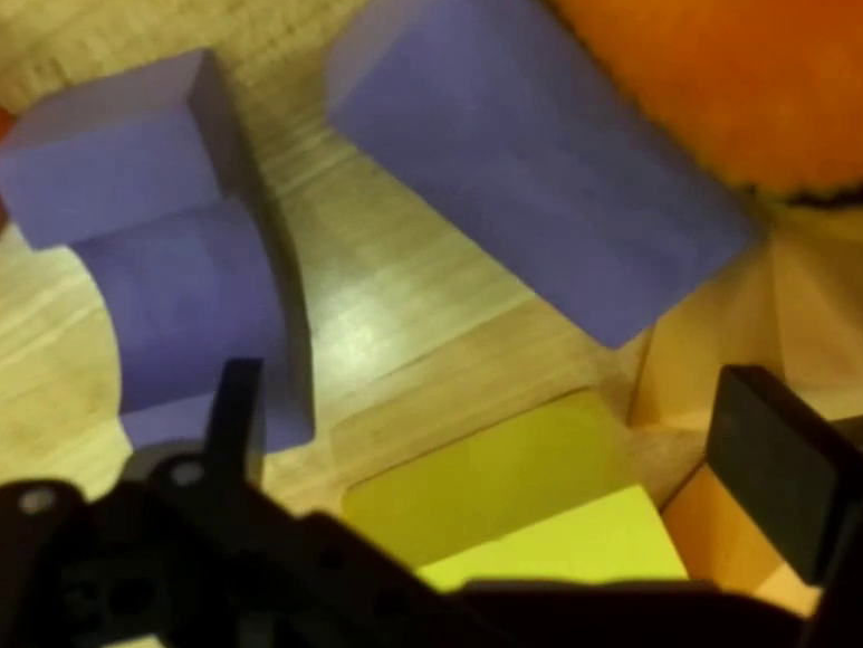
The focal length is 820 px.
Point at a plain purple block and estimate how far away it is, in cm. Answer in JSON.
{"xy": [475, 98], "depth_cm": 13.3}
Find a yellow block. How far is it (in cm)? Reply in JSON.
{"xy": [539, 465], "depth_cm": 19.6}
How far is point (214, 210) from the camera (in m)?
0.162
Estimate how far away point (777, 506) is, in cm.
13.7
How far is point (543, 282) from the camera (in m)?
0.153
